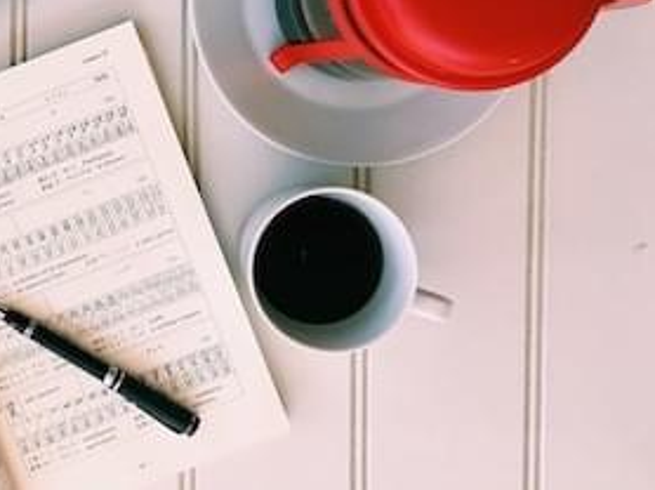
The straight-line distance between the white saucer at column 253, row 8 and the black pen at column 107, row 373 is 215 millimetres.
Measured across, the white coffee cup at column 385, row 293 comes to 83 millimetres.
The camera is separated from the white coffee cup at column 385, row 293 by 993 millimetres.
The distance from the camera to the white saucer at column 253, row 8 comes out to 1017 millimetres.
